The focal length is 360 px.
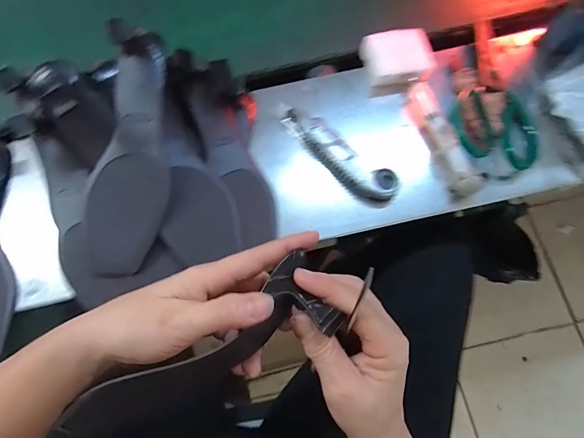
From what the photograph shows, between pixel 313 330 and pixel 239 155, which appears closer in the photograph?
pixel 313 330

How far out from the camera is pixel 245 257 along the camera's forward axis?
25.2 cm

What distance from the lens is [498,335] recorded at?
111.3 centimetres

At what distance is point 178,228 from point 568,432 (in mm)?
1292

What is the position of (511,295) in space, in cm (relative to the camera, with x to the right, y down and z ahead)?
(68.0, 23.7, 111.5)

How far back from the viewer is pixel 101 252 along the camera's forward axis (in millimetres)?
338

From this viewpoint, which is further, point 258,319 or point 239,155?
point 239,155

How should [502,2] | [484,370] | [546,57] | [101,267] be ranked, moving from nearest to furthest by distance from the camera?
[101,267], [546,57], [502,2], [484,370]

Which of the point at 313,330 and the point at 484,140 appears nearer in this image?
the point at 313,330

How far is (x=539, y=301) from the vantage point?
109.3 cm

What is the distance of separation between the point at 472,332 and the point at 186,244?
3.558 ft

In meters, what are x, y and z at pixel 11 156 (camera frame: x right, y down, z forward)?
(-0.324, -0.072, 0.414)

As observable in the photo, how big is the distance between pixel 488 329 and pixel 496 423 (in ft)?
0.889

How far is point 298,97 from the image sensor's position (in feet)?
1.386

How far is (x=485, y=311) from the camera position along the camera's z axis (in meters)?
1.133

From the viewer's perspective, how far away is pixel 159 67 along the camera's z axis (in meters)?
0.351

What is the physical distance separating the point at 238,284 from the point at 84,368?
11.1 centimetres

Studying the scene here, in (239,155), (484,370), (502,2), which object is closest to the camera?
(239,155)

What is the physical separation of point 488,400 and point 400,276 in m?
0.937

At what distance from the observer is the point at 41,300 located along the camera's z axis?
1.190ft

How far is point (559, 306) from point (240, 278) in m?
1.219

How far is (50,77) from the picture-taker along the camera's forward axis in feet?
1.028

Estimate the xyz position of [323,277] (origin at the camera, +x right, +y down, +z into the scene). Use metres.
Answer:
(0.022, 0.040, 0.244)
